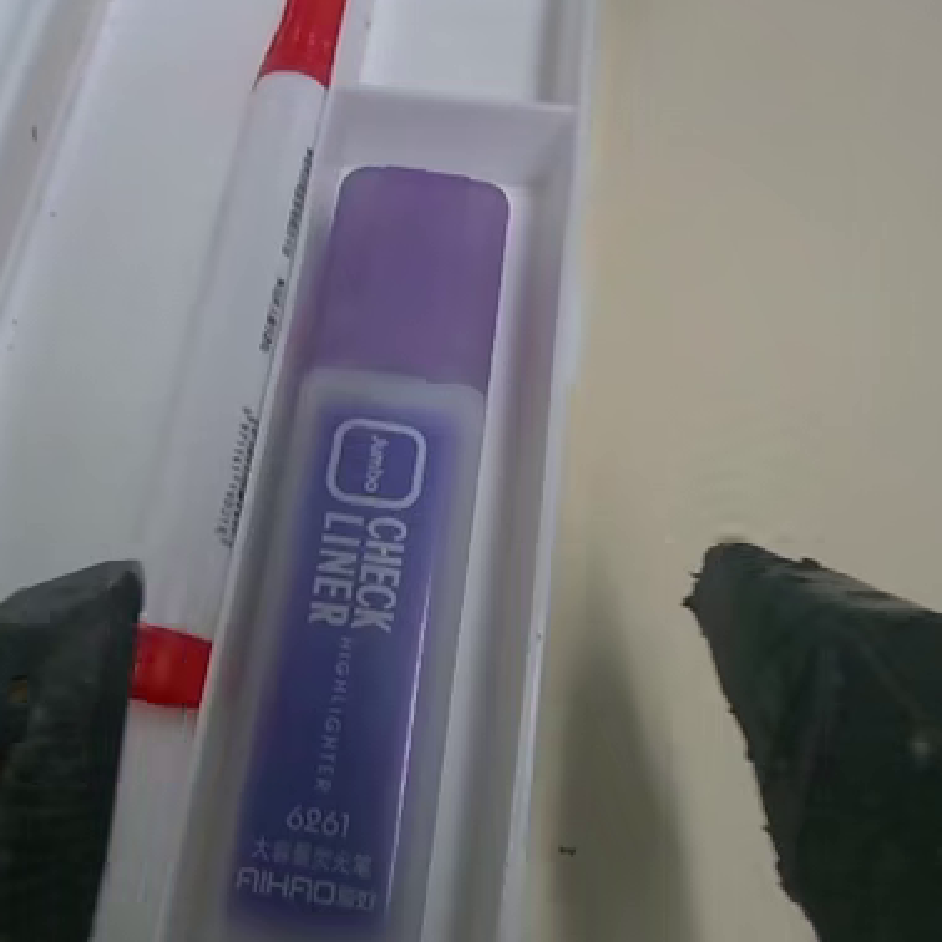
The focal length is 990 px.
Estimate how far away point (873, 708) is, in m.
0.072
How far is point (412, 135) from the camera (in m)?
0.157
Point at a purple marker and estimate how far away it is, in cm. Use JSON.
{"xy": [360, 604], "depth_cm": 11.8}
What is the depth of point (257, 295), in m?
0.141
